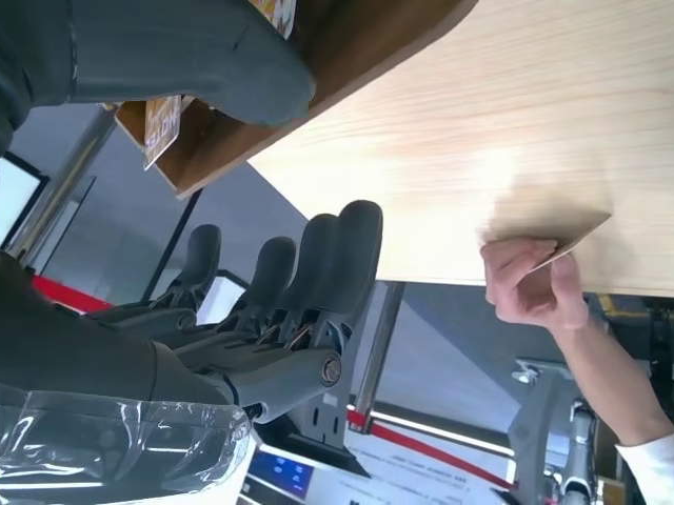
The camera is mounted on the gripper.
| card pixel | 578,237 |
